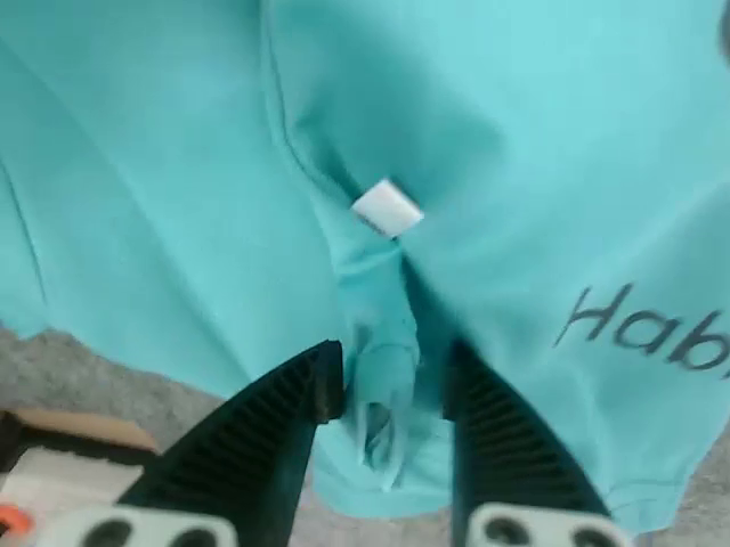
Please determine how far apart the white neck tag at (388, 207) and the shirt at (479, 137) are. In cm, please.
Best guess: 2.6 centimeters.
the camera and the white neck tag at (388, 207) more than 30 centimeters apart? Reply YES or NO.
NO
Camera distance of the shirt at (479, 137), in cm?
About 10.9 centimeters.
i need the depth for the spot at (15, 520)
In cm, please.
22.9 centimeters or so.
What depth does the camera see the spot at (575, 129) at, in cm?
It's about 10.9 centimeters away.
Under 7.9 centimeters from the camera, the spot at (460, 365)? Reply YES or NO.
NO
